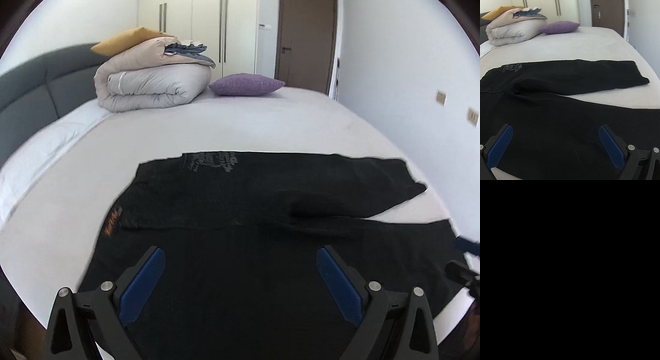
### What depth would a depth sensor at the camera report for the folded duvet near column 514, row 31? (in m)
0.88 m

### Is the spot at pixel column 619, row 22 less than 1 m out from the lens? Answer yes or no.
no

### Determine the distance from the spot at pixel column 582, row 13 to the folded duvet near column 514, row 31. (in m)
2.11 m

### Find the real distance, not the image one, between the spot at pixel column 598, row 22 and the spot at pixel column 510, row 35. (in m)
2.36 m

### Camera-to-spot at pixel column 510, row 35 range? (in m)
0.90 m

### The spot at pixel column 598, row 22 is how far from the camera? (in m)
2.32 m

### how far away is the spot at pixel column 582, row 13 from the camera in this shot
(in m)
2.17 m

